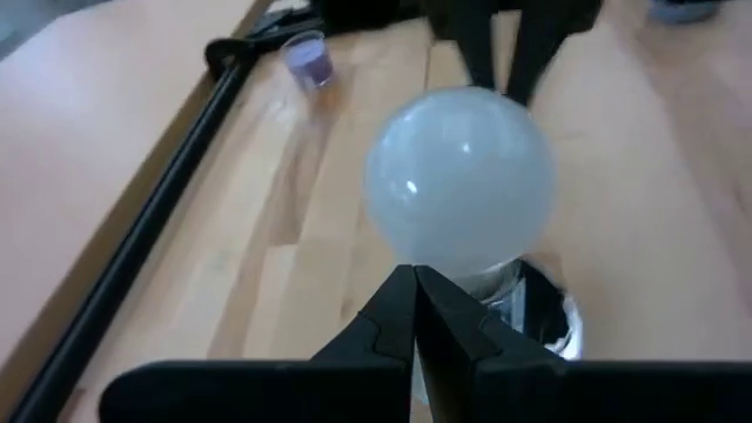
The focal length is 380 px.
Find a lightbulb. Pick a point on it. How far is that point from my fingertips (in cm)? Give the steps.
Where the fingertips would meet: pixel (414, 281), depth: about 11.0 cm
Lightbulb: pixel (461, 172), depth: about 11.1 cm
Forward = object depth - fingertip depth = 11.1 - 11.0 = 0.1 cm
Right of the fingertips: about 1.4 cm
Down from the fingertips: about -3.2 cm
Total distance = sqrt(forward^2 + right^2 + down^2) = sqrt(0.1^2 + 1.4^2 + (-3.2)^2) = 3.5 cm
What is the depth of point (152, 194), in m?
0.359
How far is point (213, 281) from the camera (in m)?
0.294
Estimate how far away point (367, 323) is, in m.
0.069
